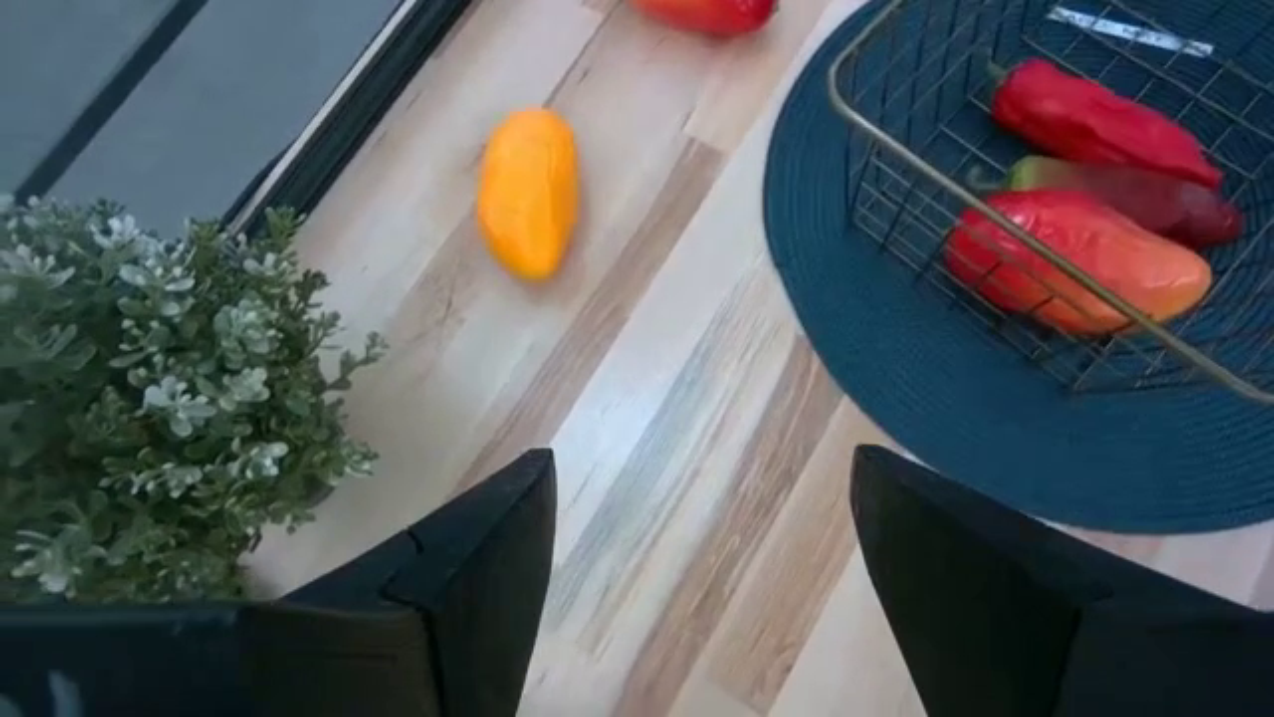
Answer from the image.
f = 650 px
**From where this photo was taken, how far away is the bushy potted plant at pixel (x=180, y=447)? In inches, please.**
Around 8.8in.

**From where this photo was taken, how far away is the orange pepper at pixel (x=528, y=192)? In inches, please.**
Around 14.4in.

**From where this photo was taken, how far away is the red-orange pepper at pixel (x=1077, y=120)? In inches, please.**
Around 14.7in.

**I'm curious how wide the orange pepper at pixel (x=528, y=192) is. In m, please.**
About 0.055m across.

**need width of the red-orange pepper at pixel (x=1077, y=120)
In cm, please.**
It's about 4.1cm across.

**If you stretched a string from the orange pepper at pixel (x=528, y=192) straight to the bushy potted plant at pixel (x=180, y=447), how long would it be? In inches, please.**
My estimate is 8.4in.

